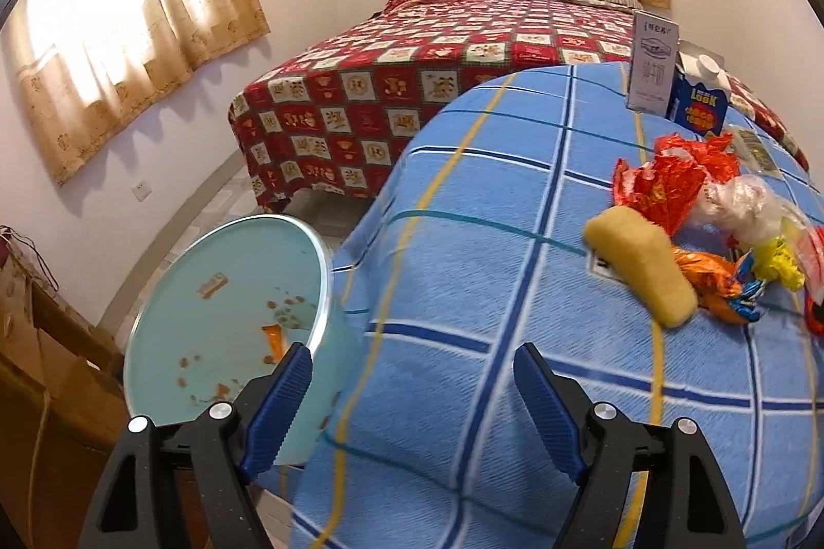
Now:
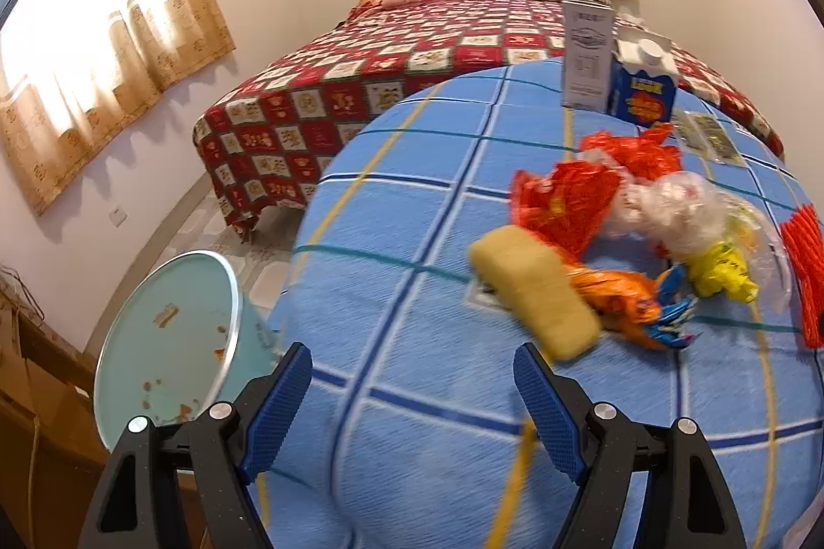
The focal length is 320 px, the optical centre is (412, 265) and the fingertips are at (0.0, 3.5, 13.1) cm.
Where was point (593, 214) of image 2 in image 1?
[684, 204]
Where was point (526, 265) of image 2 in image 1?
[647, 238]
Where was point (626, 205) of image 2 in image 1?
[707, 199]
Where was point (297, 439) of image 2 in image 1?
[423, 415]
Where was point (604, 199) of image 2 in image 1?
[692, 192]
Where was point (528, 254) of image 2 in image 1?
[645, 229]
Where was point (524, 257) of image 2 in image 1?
[643, 231]
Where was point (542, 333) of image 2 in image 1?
[657, 301]
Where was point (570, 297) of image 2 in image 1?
[677, 271]
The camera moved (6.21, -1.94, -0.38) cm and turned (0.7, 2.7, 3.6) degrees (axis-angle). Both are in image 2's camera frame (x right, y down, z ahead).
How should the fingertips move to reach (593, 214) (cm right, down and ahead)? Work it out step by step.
Same point in image 1: (684, 204)
Lens distortion: too large to triangulate
Depth by eye ≈ 15.9 cm
Right of the camera ≈ 10.3 cm
Down from the camera ≈ -2.9 cm
From the fingertips = (right, down, depth) - fingertips = (10.3, -2.9, 15.9) - (0.0, 3.5, 13.1) = (10.3, -6.4, 2.8) cm
Would closing now pinch that exact spot? no
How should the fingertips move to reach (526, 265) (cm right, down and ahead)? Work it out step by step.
Same point in image 1: (647, 238)
Lens distortion: too large to triangulate
Depth by eye ≈ 14.8 cm
Right of the camera ≈ 5.5 cm
Down from the camera ≈ 0.0 cm
From the fingertips = (right, down, depth) - fingertips = (5.5, 0.0, 14.8) - (0.0, 3.5, 13.1) = (5.5, -3.5, 1.7) cm
Would closing now pinch that exact spot? no
